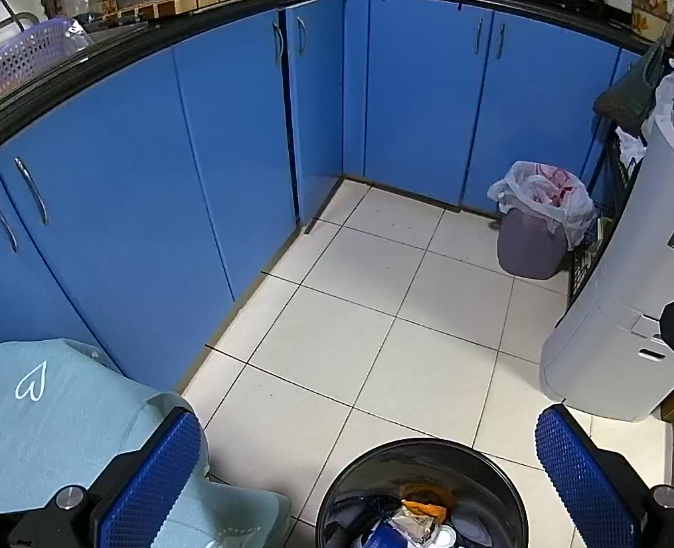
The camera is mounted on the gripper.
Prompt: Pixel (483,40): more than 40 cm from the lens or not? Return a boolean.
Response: true

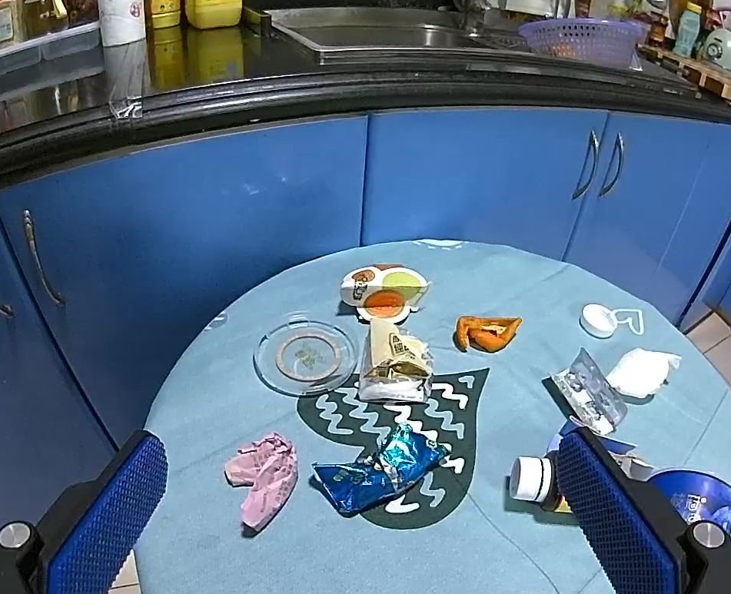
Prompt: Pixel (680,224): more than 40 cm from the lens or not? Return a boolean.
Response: true

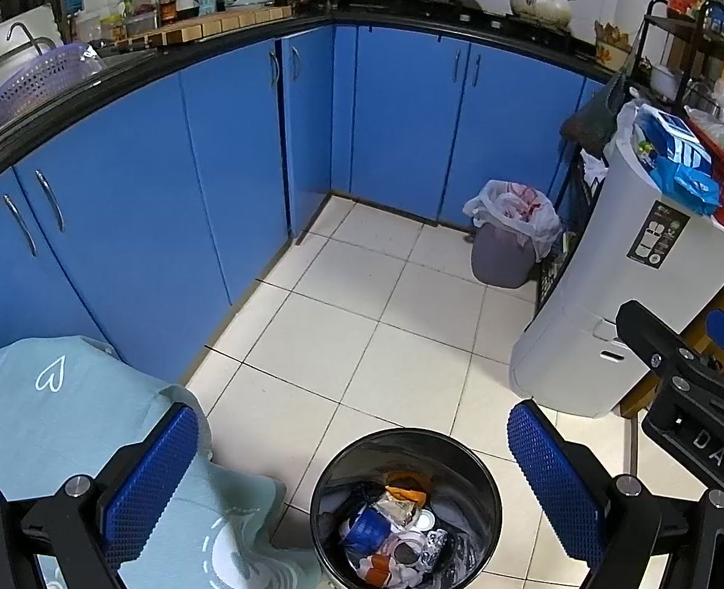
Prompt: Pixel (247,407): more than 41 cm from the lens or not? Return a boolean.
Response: true

